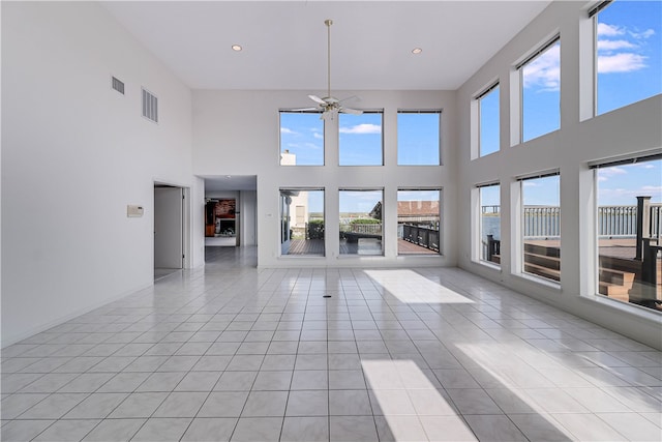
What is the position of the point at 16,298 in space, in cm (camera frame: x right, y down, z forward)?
(-327, 81, 291)

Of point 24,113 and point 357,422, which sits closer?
point 357,422

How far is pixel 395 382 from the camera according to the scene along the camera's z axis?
222cm

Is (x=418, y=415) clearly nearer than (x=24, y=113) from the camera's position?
Yes

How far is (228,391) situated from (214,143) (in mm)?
6191

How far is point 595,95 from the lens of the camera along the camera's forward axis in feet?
11.7

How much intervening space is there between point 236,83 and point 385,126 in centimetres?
373

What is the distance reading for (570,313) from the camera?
3740 mm

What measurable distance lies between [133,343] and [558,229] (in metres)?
5.60

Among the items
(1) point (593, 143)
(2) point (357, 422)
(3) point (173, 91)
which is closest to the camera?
(2) point (357, 422)

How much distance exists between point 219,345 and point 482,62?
22.3 ft

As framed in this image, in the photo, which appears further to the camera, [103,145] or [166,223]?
[166,223]

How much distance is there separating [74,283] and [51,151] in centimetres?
166

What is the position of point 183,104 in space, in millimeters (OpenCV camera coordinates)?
(-3441, -2728, 6535)

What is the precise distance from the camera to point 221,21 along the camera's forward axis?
4.41m

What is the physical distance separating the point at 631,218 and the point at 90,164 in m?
6.87

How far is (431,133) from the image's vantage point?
7.24 meters

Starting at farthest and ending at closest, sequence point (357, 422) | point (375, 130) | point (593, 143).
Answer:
1. point (375, 130)
2. point (593, 143)
3. point (357, 422)

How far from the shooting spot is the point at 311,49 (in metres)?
5.18

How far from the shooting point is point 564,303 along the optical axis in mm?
3850

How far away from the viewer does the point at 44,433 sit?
171 cm

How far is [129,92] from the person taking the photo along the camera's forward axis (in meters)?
4.70

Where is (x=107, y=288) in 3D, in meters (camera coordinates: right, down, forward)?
(-3.36, 1.01, 4.20)
